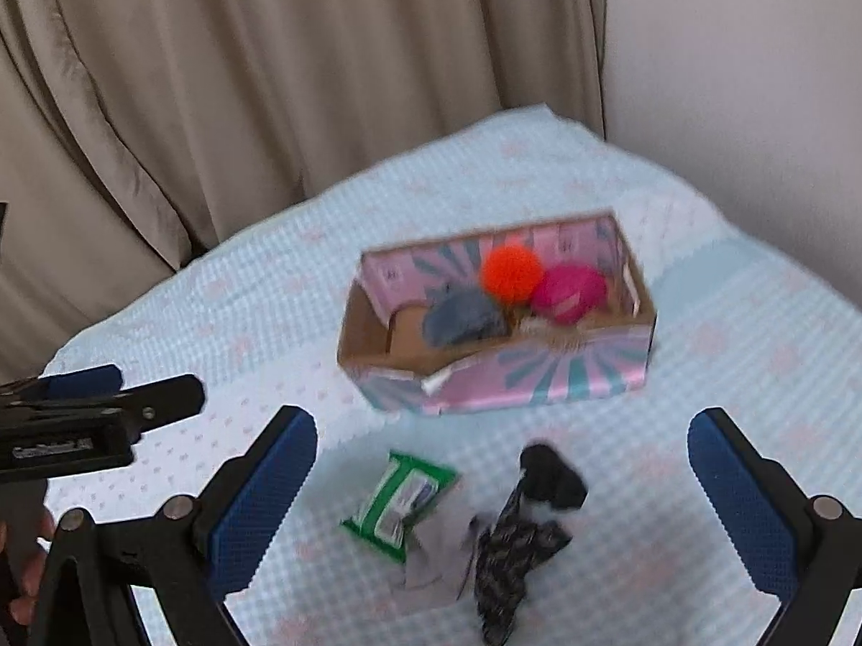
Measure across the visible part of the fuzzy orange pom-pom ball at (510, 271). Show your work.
True span ≈ 7.0 cm
Endpoints: (496, 298), (526, 245)
Span in the image = sqrt((526 - 496)^2 + (298 - 245)^2) = 61 px
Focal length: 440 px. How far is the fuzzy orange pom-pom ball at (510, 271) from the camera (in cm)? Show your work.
Depth = focal length * true span / span in the image = 440 * 7.0 / 61 = 50.5 cm
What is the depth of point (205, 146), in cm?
68.8
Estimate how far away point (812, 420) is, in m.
0.360
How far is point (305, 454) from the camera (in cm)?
10.2
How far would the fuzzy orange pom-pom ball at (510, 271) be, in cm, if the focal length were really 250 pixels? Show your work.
Depth = focal length * true span / span in the image = 250 * 7.0 / 61 = 28.7 cm
